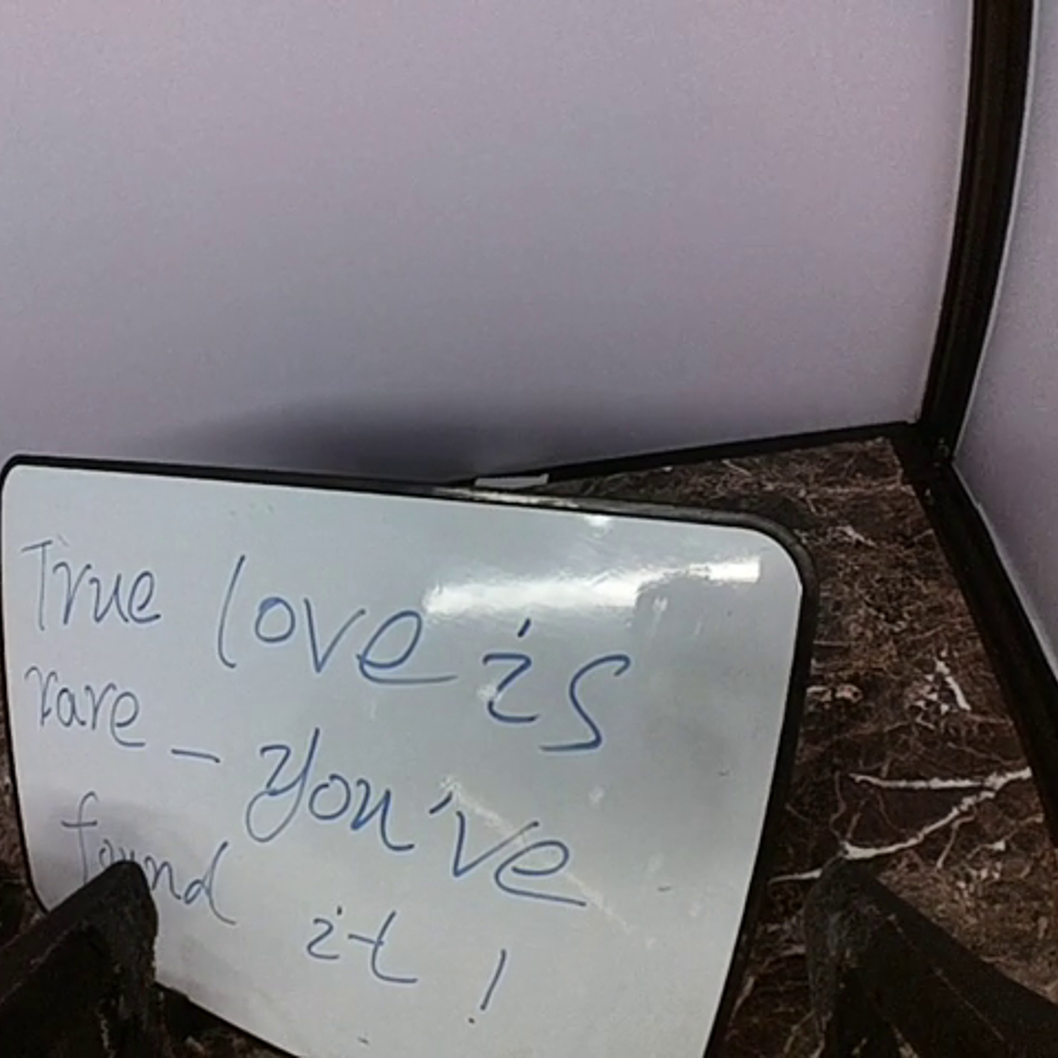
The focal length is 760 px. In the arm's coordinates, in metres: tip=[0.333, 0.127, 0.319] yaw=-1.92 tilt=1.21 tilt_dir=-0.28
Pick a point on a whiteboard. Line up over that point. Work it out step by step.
Whiteboard: at (437, 759)
Where the gripper would land: (586, 1039)
Offset right in the picture ≈ -0.044 m
Offset up in the picture ≈ 0.098 m
Picture right, in the arm's axes = (cos(yaw), sin(yaw)) = (cos(-1.92), sin(-1.92)) = (-0.342, -0.940)
Picture up, in the arm's axes = (-sin(yaw), cos(yaw)) = (0.940, -0.342)
Move = offset right × picture right + offset up × picture up = -0.044 × (-0.342, -0.940) + 0.098 × (0.940, -0.342) = (0.107, 0.008) m
New position = tip + move = (0.333, 0.127) + (0.107, 0.008) = (0.440, 0.135) m
Length of the move = √(0.107² + 0.008²) = 0.107 m
Lined up already (within 0.02 m)? 0.107 ≥ 0.02, so no
